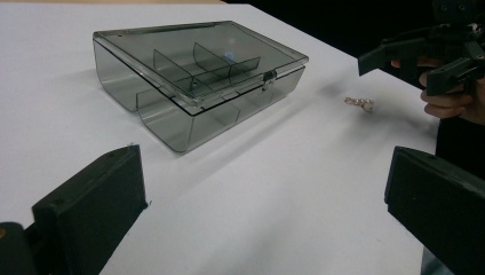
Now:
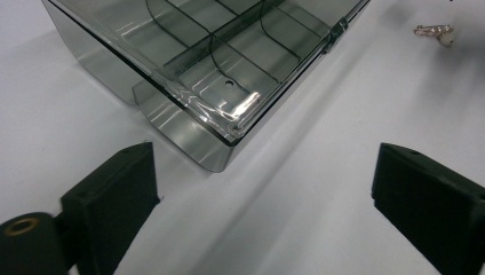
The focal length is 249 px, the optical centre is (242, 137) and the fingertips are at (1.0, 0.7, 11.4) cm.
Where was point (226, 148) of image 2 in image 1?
[189, 118]
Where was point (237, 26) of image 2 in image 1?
[212, 78]
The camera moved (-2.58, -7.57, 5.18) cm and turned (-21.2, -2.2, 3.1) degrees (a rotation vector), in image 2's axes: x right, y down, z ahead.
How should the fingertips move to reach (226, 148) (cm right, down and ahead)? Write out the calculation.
Same point in image 1: (189, 118)
Lens distortion: small
Corrected for the turn = (189, 118) rotated by (21.2, 2.2, -3.1) degrees = (190, 22)
Parallax in y = 22 − 148 = -126 px
Pixels from centre = 22 − 137 = -115 px
Depth = (focal length × move down − pixels from centre × move ahead) / parallax = (249 × (-7.57) − (-115) × 5.18) / (-126) = (-1884.93 − (-595.7)) / (-126) = -1289.23 / (-126) = 10.2 cm
Right of the camera = (x − centre x) × depth / focal length = (226 − 242) × 10.2 / 249 = -0.7 cm
Down from the camera = (y − centre y) × depth / focal length = (148 − 137) × 10.2 / 249 = 0.5 cm
From the fingertips = (right, down, depth) − fingertips = (-0.7, 0.5, 10.2) − (1.0, 0.7, 11.4) = (-1.7, -0.2, -1.2) cm
If I closed now, would that point be between the fingertips? yes
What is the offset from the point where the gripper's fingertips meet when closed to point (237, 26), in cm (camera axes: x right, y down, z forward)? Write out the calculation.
Same point in image 1: (212, 78)
Lens distortion: small
Corrected for the turn = (212, 78) rotated by (21.2, 2.2, -3.1) degrees = (211, -32)
Parallax in y = -32 − 26 = -58 px
Pixels from centre = -32 − 137 = -169 px
Depth = (focal length × move down − pixels from centre × move ahead) / parallax = (249 × (-7.57) − (-169) × 5.18) / (-58) = (-1884.93 − (-875.42)) / (-58) = -1009.51 / (-58) = 17.4 cm
Right of the camera = (x − centre x) × depth / focal length = (237 − 242) × 17.4 / 249 = -0.3 cm
Down from the camera = (y − centre y) × depth / focal length = (26 − 137) × 17.4 / 249 = -7.8 cm
From the fingertips = (right, down, depth) − fingertips = (-0.3, -7.8, 17.4) − (1.0, 0.7, 11.4) = (-1.3, -8.5, 6.0) cm
If I closed now, would that point be between the fingertips? no
